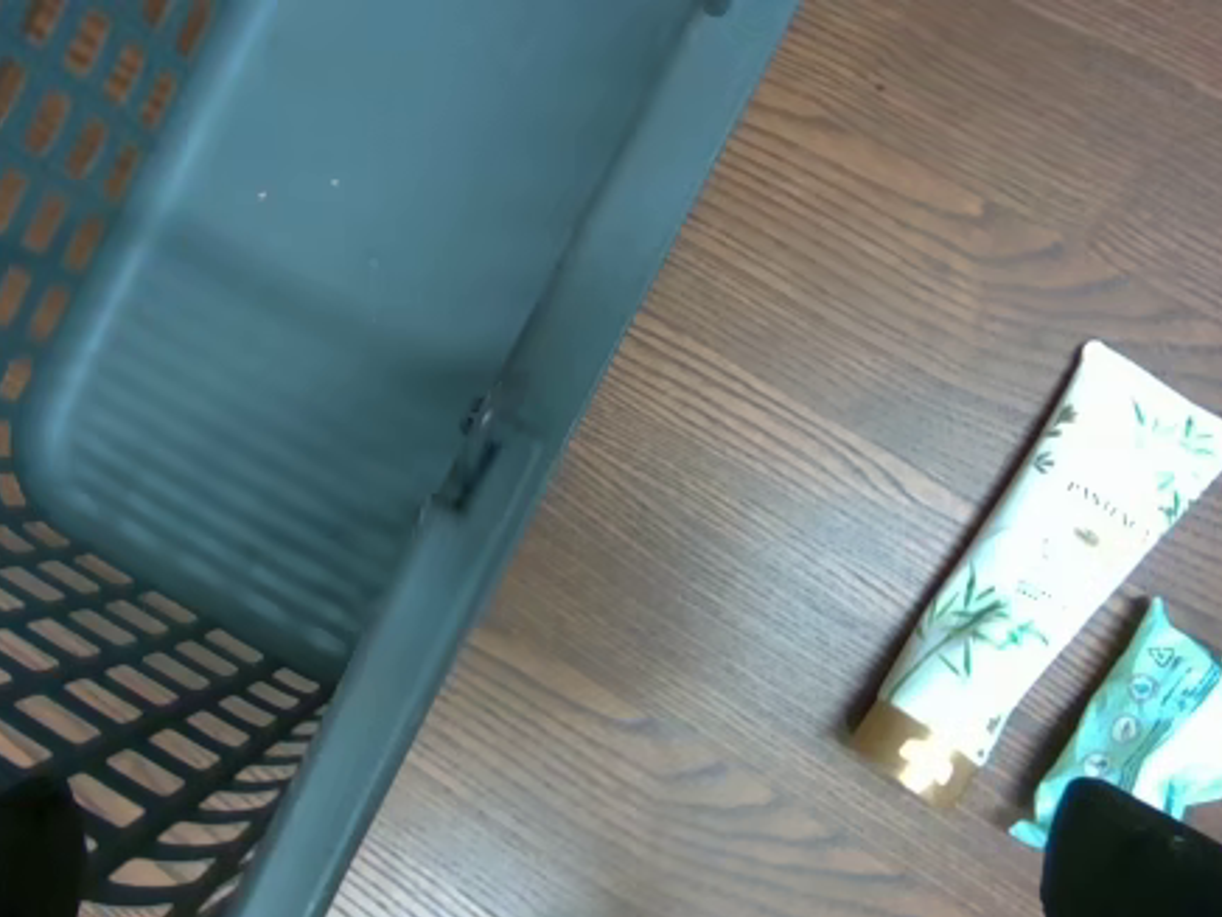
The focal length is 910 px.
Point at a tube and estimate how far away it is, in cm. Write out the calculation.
Position in the image: (1136, 450)
Opposite edges: (914, 793), (1168, 389)
Span in pixels = sqrt((1168 - 914)^2 + (793 - 389)^2) = 477 px
Actual span ≈ 21.2 cm
Distance = focal length * actual span / span in pixels = 910 * 21.2 / 477 = 40.4 cm
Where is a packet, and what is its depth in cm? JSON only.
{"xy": [1192, 733], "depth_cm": 36.6}
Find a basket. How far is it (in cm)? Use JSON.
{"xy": [149, 279], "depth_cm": 46.4}
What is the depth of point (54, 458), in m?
0.464
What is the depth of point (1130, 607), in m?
0.405
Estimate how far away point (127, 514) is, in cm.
46.0
